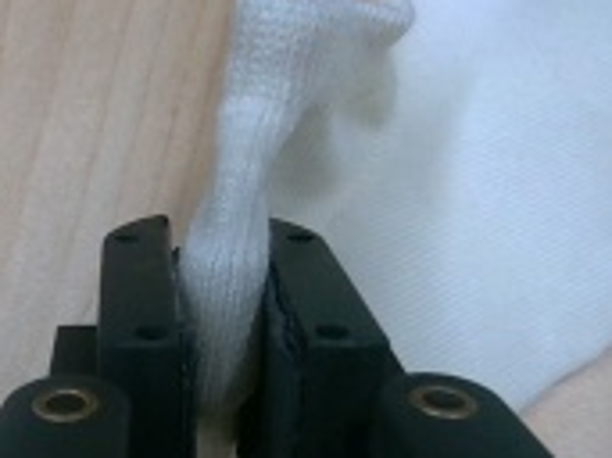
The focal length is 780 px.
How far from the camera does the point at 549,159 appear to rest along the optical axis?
116 mm

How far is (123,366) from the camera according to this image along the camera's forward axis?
0.076 m

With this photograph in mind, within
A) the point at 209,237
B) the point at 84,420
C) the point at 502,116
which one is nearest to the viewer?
the point at 84,420

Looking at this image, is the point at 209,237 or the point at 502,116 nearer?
the point at 209,237

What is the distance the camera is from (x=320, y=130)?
11.5 centimetres

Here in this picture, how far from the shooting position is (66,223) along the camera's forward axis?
124 millimetres

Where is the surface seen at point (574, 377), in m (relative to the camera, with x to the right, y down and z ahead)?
(0.034, 0.019, 0.107)

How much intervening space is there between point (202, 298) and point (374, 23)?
4.4 cm

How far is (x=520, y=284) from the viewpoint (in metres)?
0.108

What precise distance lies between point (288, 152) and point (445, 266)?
27 millimetres

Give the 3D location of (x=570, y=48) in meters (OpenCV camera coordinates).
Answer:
(0.037, -0.026, 0.124)

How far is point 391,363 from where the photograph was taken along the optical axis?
8.1 cm

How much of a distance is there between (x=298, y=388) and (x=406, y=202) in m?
0.042

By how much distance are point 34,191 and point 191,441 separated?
0.205 feet

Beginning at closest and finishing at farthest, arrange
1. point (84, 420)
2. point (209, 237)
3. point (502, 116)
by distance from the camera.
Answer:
point (84, 420)
point (209, 237)
point (502, 116)

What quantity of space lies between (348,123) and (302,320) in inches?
1.74

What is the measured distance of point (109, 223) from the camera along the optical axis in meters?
0.125

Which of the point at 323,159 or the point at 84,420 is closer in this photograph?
the point at 84,420

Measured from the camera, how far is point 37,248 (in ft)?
0.401

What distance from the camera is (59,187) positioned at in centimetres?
12.7

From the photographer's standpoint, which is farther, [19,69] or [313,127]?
[19,69]

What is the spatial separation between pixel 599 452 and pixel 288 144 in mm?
59

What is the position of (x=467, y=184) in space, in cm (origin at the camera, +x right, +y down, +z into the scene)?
(2.1, -0.6, 11.4)
